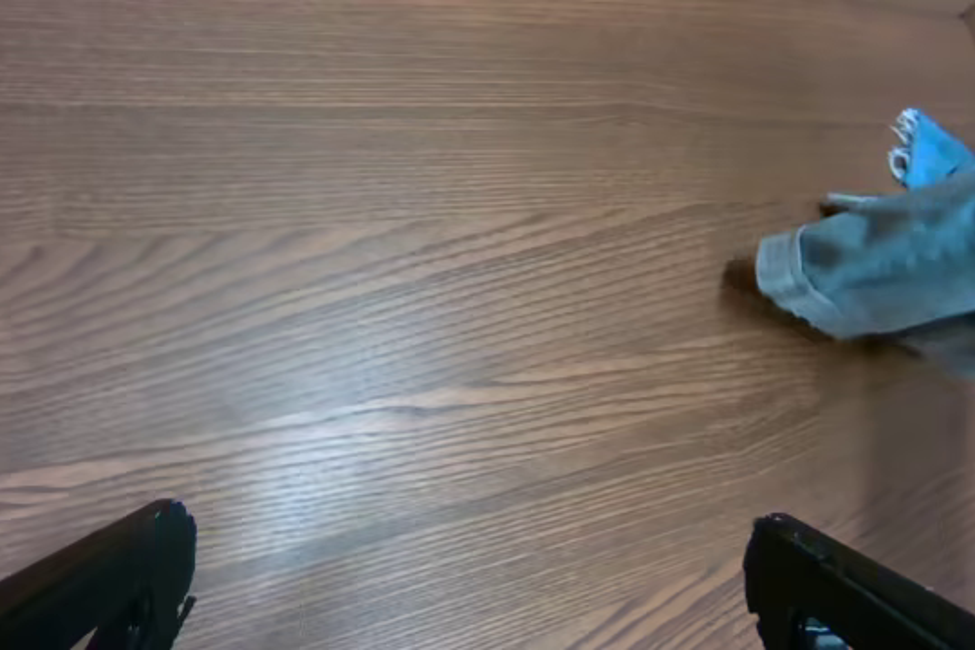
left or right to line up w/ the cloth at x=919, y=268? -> Right.
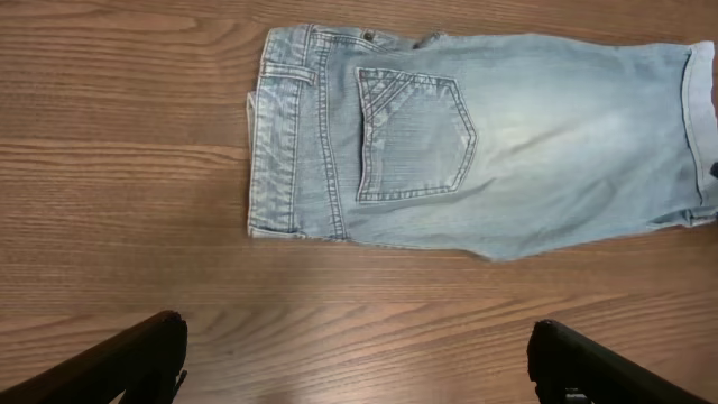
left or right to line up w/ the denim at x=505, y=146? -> Right.
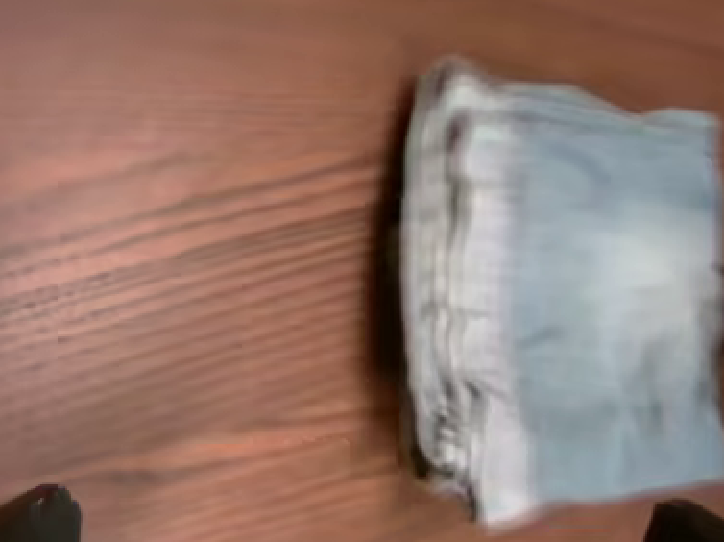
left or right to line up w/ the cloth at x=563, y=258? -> Right.
